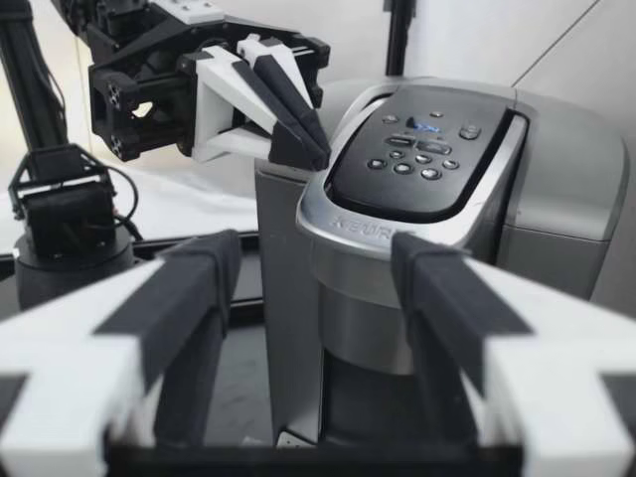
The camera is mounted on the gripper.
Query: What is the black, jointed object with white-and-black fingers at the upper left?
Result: It is a robot arm with a gripper.
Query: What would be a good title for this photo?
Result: A Robot Arm Reaching for a Coffee Maker.
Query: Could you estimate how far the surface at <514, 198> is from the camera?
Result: 39.7cm
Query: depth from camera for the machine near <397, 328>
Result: 35.5cm
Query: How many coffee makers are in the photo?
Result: There is one coffee maker.
